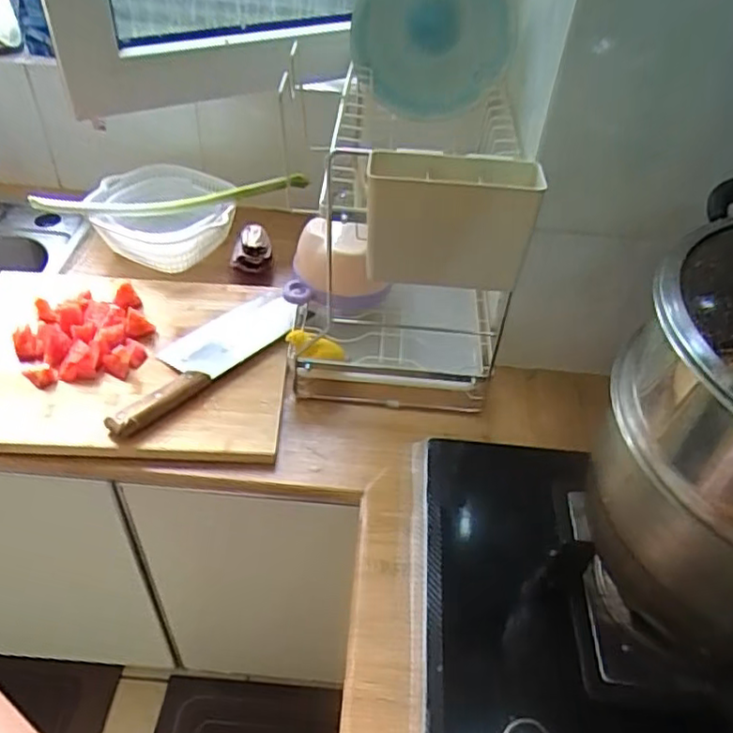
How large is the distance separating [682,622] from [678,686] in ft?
0.328

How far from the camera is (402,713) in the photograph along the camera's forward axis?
53.8 centimetres

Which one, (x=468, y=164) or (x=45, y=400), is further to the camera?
(x=45, y=400)

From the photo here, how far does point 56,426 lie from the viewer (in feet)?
2.300

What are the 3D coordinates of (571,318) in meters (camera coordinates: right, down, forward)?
(0.270, -0.063, 0.856)

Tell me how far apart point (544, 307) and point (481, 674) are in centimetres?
77.4

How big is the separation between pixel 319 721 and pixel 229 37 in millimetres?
1133

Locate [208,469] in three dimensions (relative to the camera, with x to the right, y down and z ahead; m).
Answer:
(-0.171, 0.112, 0.704)

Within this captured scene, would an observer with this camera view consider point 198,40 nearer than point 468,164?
No

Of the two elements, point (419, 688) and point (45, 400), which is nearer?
point (419, 688)

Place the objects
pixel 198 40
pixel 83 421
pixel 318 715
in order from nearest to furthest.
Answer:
pixel 83 421
pixel 198 40
pixel 318 715

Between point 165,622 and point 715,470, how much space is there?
0.854 metres

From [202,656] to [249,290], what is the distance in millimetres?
628

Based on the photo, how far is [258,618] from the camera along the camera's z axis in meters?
0.968

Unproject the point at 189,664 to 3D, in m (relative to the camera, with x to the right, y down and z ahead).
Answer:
(-0.306, 0.513, 1.120)

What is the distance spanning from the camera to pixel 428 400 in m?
0.786

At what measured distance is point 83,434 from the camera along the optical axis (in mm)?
697

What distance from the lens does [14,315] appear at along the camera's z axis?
0.811m

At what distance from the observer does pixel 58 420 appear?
708 mm

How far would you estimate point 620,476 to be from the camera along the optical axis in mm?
511

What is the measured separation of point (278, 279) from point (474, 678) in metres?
0.857

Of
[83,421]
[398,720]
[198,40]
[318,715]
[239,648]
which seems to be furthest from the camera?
[318,715]

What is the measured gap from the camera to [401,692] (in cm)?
55.0
